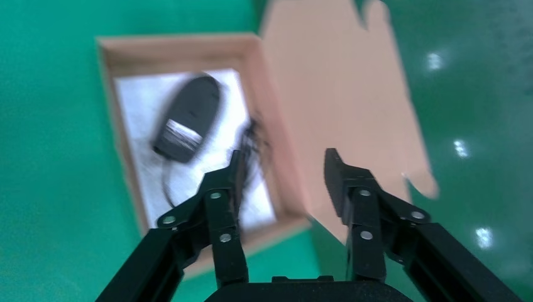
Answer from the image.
<question>How wide does the small black oval mouse measure?
Options: 108 mm | 51 mm</question>
<answer>51 mm</answer>
<question>Tell me the actual length of the small black oval mouse.
Options: 156 mm | 108 mm | 225 mm | 75 mm</question>
<answer>108 mm</answer>
<question>The lid is how far from the camera?
Options: 211 mm | 116 mm | 383 mm | 64 mm</question>
<answer>383 mm</answer>
<question>What depth does the camera see the small black oval mouse at?
Options: 208 mm | 308 mm</question>
<answer>308 mm</answer>
